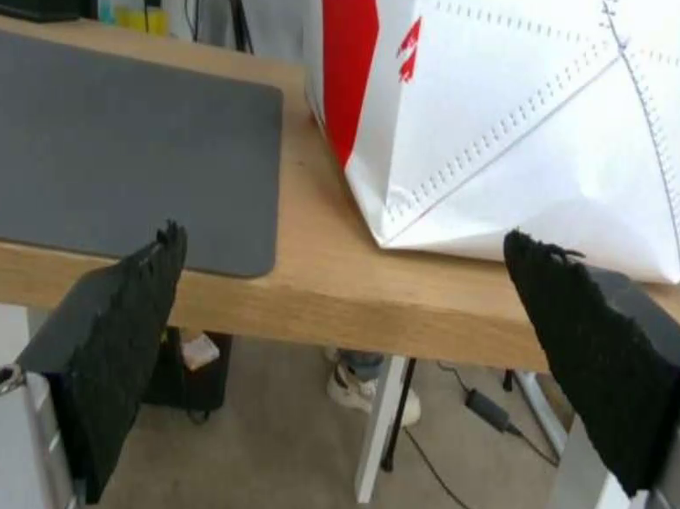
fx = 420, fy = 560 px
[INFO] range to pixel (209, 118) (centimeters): 36
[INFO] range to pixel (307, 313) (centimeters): 19
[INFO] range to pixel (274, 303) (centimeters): 18
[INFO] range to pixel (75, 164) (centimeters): 24
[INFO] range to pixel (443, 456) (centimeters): 124
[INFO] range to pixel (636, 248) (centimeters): 24
